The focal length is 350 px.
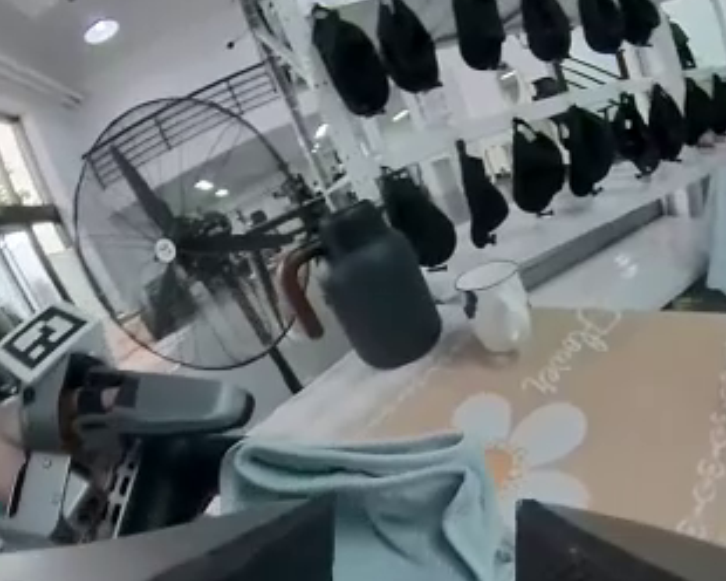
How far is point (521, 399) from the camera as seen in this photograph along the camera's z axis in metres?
0.311

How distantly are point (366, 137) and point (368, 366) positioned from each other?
0.583m

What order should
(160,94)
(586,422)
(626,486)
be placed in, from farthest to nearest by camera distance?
(160,94) → (586,422) → (626,486)

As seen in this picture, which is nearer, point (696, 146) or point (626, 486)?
point (626, 486)

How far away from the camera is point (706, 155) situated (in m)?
1.022

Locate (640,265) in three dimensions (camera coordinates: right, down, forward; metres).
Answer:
(1.403, -0.158, 1.475)

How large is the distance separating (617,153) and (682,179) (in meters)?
0.405

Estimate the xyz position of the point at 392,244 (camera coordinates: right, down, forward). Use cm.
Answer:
(3.6, -5.7, 44.0)

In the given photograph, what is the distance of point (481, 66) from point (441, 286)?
60.9 cm

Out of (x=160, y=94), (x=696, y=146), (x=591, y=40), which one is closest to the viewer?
(x=591, y=40)

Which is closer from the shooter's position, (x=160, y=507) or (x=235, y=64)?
(x=160, y=507)

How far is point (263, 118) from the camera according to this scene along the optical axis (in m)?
5.755

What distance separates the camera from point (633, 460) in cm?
19.3

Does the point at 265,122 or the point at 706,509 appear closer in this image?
the point at 706,509

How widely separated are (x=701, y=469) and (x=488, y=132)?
2.996 ft

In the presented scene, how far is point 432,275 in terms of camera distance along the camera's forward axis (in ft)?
3.083

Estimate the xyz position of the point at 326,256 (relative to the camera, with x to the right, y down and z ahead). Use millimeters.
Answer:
(-46, -43, 452)

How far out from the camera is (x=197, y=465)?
0.204 metres

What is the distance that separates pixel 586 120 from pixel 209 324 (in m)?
1.292

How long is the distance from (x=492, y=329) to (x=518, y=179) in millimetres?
692

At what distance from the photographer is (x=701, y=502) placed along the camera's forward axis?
0.137m

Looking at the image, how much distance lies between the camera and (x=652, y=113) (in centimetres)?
94.0

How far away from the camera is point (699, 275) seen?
46.76 inches
